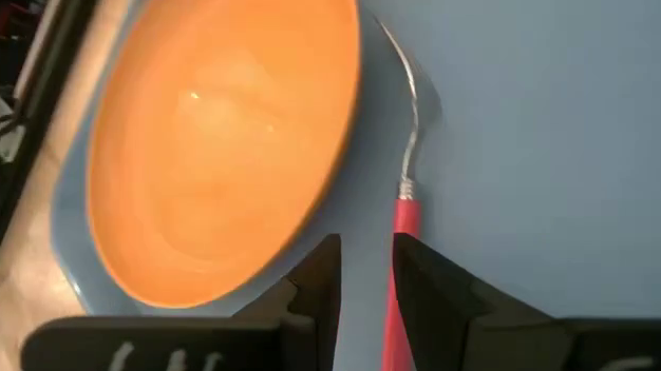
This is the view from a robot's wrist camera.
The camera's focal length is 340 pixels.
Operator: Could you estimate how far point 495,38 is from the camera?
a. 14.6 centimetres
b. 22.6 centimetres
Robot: a
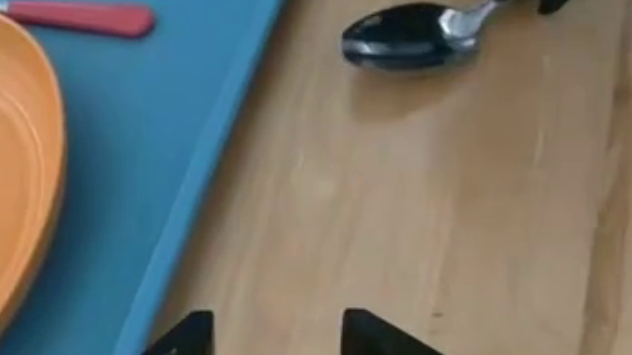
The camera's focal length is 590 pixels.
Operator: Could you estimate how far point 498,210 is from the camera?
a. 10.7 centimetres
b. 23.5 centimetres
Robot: b
